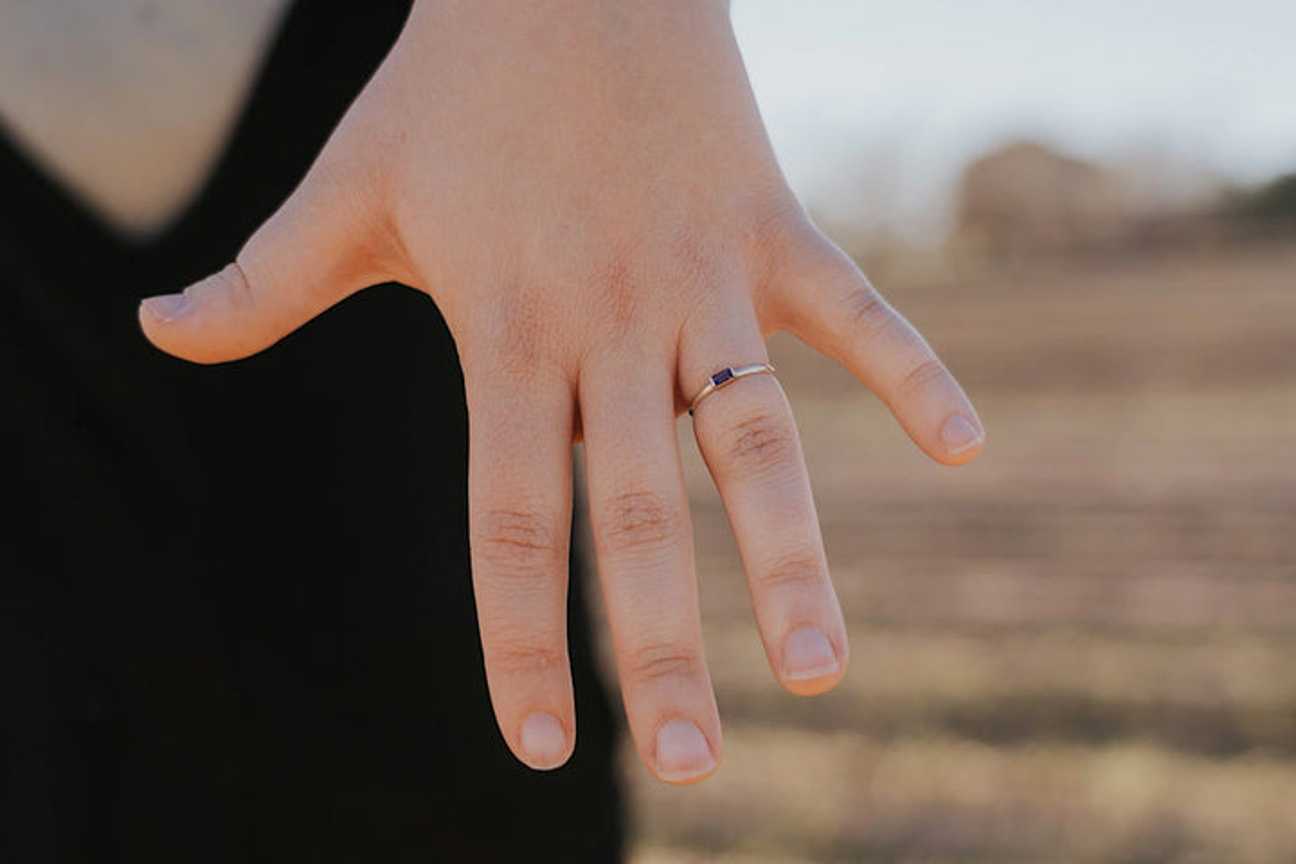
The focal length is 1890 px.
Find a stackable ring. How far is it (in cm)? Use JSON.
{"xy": [728, 380], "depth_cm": 38.4}
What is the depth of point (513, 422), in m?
0.381
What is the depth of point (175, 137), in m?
0.464
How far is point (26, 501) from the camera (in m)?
0.453
